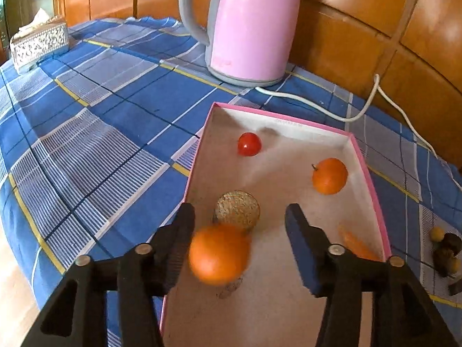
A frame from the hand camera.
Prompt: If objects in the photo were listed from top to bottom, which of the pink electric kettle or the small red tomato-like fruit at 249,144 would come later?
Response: the small red tomato-like fruit

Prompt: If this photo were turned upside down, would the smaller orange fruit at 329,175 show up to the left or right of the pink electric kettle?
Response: left

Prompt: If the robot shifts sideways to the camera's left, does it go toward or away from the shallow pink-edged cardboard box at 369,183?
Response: away from

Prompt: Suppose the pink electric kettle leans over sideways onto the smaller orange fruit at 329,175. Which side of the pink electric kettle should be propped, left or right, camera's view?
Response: right

